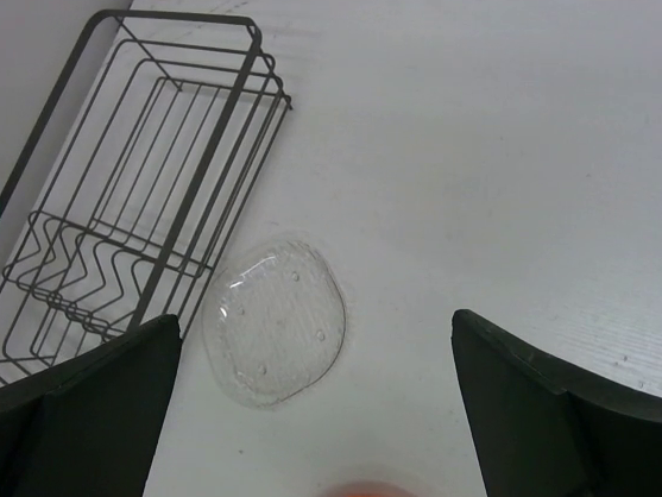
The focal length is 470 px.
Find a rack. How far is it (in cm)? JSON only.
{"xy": [132, 221], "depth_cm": 55.0}
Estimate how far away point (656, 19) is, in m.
0.368
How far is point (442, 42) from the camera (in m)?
0.443
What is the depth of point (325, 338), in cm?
41.2
